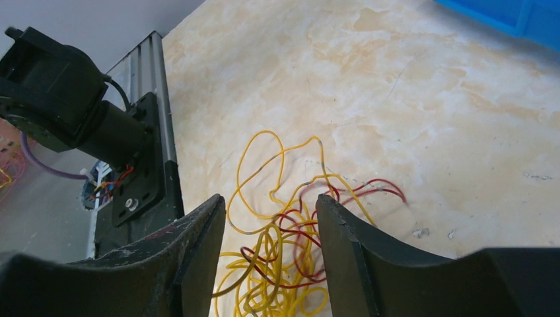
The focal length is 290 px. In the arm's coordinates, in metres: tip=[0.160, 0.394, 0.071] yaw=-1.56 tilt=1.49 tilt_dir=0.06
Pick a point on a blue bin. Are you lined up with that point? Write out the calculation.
Blue bin: at (524, 18)
Where the gripper would land, going straight down: (316, 235)
Gap right in the image ~ 0.144 m
Gap up in the image ~ 0.080 m
Image right, in the arm's axes = (cos(yaw), sin(yaw)) = (cos(-1.56), sin(-1.56)) = (0.011, -1.000)
Image up, in the arm's axes = (-sin(yaw), cos(yaw)) = (1.000, 0.011)
Move = gap right * image right + gap up * image up = 0.144 * (0.011, -1.000) + 0.080 * (1.000, 0.011) = (0.082, -0.143) m
New position = tip + move = (0.160, 0.394) + (0.082, -0.143) = (0.242, 0.251) m
Distance to move = sqrt(0.082**2 + (-0.143)**2) = 0.165 m
Lined up (within 0.02 m)? 0.165 >= 0.02, so no
